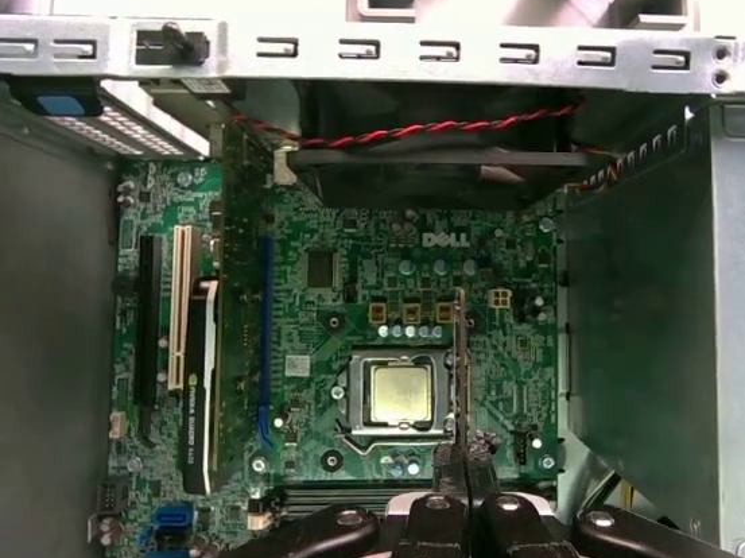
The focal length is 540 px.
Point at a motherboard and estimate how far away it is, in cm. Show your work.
Location: (286, 322)
Endpoints: (115, 356), (558, 360)
Span in pixels = √((558 − 115)² + (360 − 356)²) = 443 px
True span ≈ 24.4 cm
Distance = focal length × true span / span in pixels = 540 × 24.4 / 443 = 29.7 cm
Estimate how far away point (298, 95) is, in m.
0.158
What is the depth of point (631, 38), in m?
0.149
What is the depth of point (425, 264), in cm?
30.0
